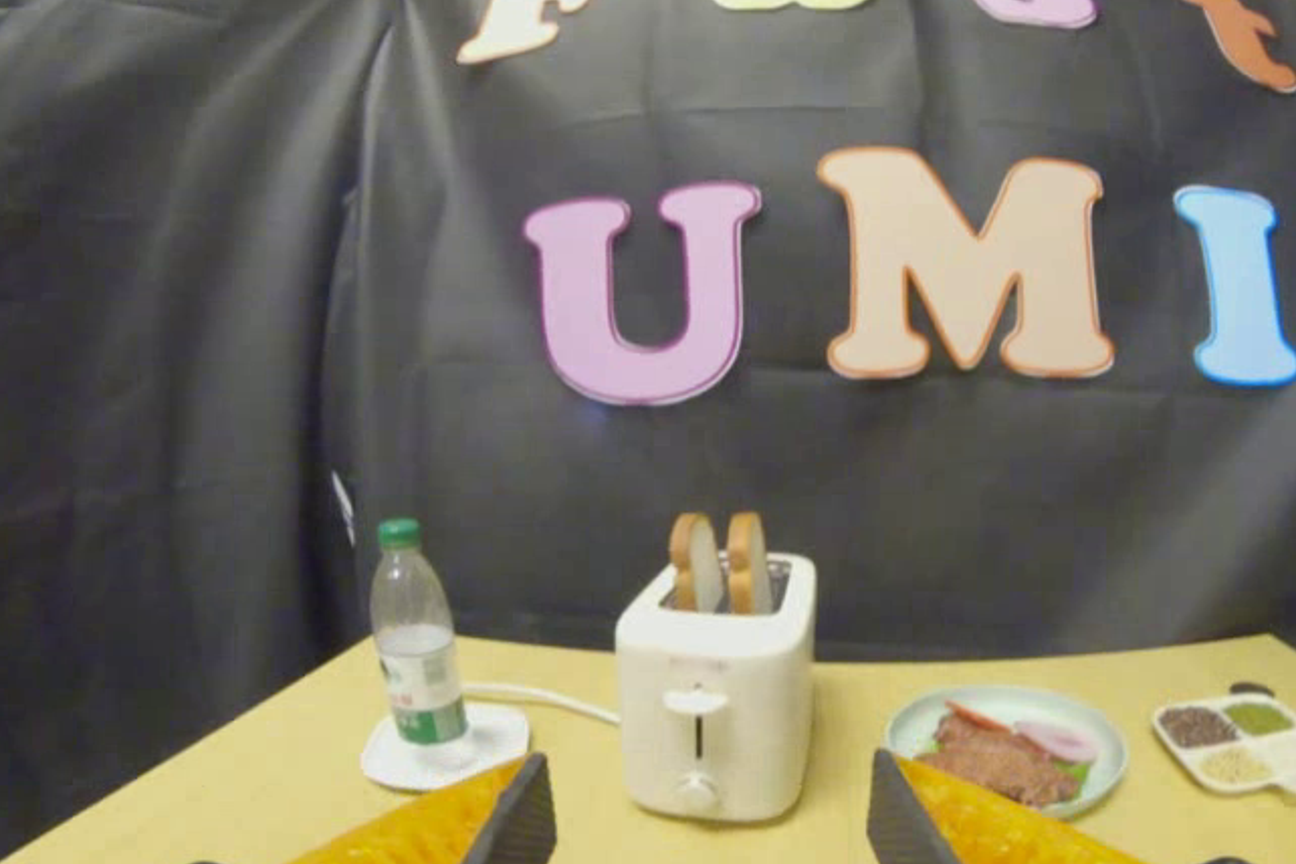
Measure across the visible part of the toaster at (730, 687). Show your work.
Physical span ≈ 12.3 cm
Endpoints: (618, 687), (810, 687)
Span in the image = 810 - 618 = 192 px
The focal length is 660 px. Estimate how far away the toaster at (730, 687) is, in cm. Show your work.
Depth = focal length × physical span / span in the image = 660 × 12.3 / 192 = 42.3 cm
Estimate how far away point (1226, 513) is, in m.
0.66
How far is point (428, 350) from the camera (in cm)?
79.1
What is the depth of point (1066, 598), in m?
0.73
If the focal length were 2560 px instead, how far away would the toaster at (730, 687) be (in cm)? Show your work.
Depth = focal length × physical span / span in the image = 2560 × 12.3 / 192 = 164.0 cm
